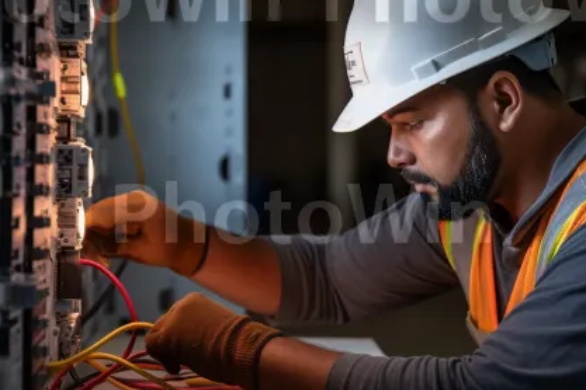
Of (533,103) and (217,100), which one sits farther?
(217,100)

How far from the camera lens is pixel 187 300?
1.24 meters

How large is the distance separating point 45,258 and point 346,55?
0.64 meters

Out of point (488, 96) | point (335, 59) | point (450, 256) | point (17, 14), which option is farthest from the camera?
point (335, 59)

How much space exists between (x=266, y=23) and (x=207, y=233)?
8072mm

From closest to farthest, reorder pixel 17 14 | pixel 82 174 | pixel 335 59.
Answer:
pixel 17 14 < pixel 82 174 < pixel 335 59

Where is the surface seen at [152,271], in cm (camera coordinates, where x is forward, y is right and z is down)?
(194, -31, 17)

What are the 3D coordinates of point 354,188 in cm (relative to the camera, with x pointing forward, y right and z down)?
(256, 18, -2)

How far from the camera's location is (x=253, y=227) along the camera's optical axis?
1.97 metres

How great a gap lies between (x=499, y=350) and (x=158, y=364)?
0.57 meters

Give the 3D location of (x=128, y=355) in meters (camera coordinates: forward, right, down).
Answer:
(1.41, -0.27, 0.26)

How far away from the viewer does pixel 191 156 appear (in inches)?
76.3

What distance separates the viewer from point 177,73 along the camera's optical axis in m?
1.93

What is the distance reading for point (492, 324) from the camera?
151 cm

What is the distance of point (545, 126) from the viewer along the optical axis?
1.41 meters

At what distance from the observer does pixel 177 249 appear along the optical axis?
1.70 meters

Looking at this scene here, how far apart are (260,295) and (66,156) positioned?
2.29ft

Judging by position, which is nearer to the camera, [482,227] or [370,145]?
[482,227]

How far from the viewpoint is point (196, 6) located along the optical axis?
193 cm

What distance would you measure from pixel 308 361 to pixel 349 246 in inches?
25.3

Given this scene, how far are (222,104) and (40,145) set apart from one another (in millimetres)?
978

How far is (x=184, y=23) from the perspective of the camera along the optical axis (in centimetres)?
193

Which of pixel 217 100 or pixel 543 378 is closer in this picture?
pixel 543 378
